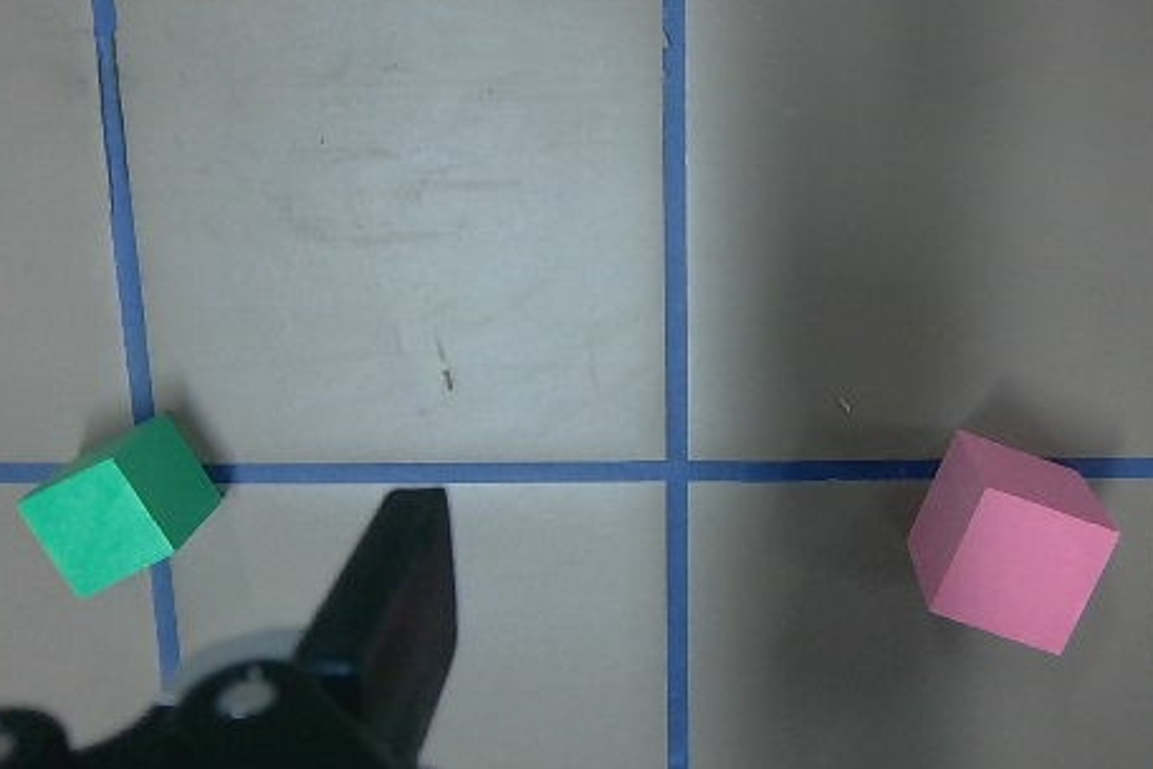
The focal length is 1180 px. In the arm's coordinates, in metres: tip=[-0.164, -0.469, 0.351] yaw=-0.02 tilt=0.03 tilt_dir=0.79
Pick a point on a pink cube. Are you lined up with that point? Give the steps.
Pink cube: at (1012, 540)
Going straight down, the gripper lands at: (752, 160)
Gap right in the picture ~ 0.100 m
Gap up in the picture ~ -0.146 m
Picture right, in the arm's axes = (cos(yaw), sin(yaw)) = (cos(-0.02), sin(-0.02)) = (1.000, -0.020)
Picture up, in the arm's axes = (-sin(yaw), cos(yaw)) = (0.020, 1.000)
Move = gap right * picture right + gap up * picture up = 0.100 * (1.000, -0.020) + (-0.146) * (0.020, 1.000) = (0.097, -0.148) m
Goal = tip + move = (-0.164, -0.469) + (0.097, -0.148) = (-0.067, -0.617) m
Distance to move = sqrt(0.097**2 + (-0.148)**2) = 0.177 m
Lined up (within 0.02 m)? 0.177 >= 0.02, so no
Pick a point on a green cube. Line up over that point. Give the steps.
Green cube: at (130, 502)
Going straight down, the gripper lands at: (752, 160)
Gap right in the picture ~ -0.254 m
Gap up in the picture ~ -0.128 m
Picture right, in the arm's axes = (cos(yaw), sin(yaw)) = (cos(-0.02), sin(-0.02)) = (1.000, -0.020)
Picture up, in the arm's axes = (-sin(yaw), cos(yaw)) = (0.020, 1.000)
Move = gap right * picture right + gap up * picture up = -0.254 * (1.000, -0.020) + (-0.128) * (0.020, 1.000) = (-0.257, -0.123) m
Goal = tip + move = (-0.164, -0.469) + (-0.257, -0.123) = (-0.421, -0.592) m
Distance to move = sqrt((-0.257)**2 + (-0.123)**2) = 0.285 m
Lined up before moving (within 0.02 m)? 0.285 >= 0.02, so no
